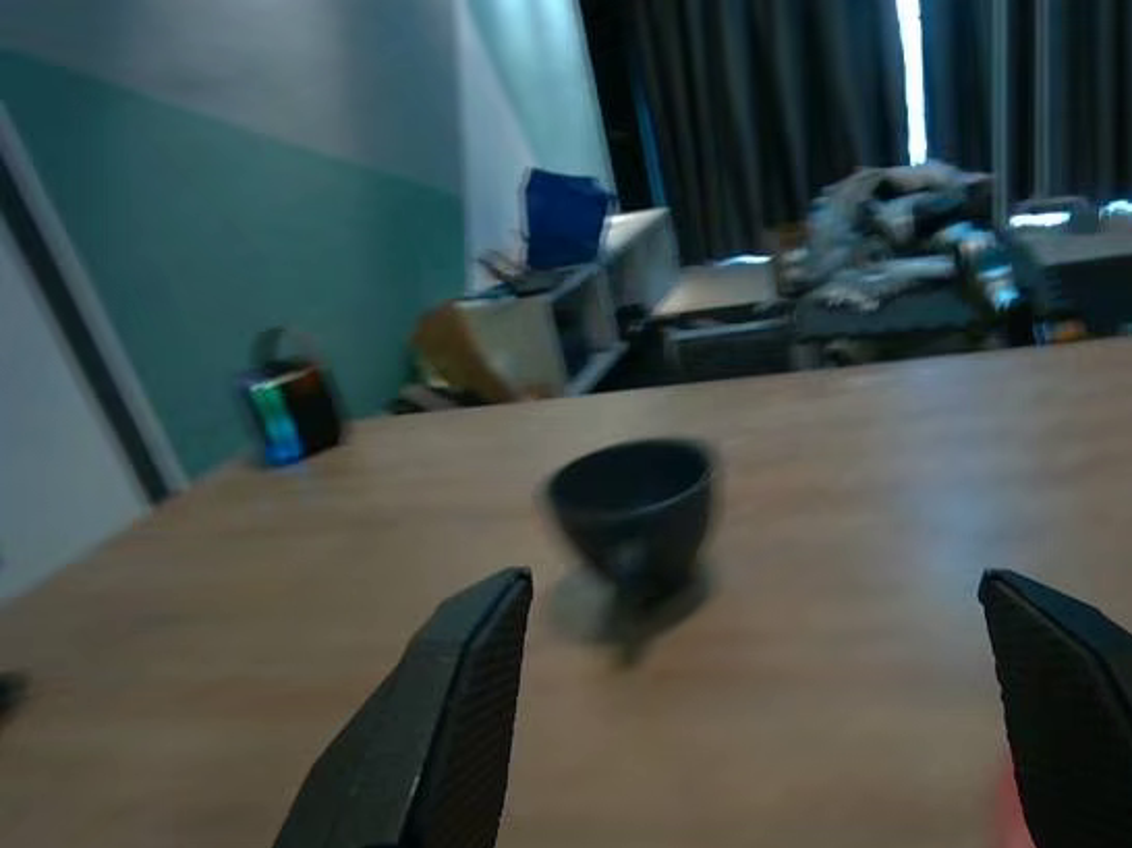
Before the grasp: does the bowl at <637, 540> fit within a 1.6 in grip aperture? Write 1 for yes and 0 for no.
0

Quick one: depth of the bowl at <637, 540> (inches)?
Looks like 15.4 in.

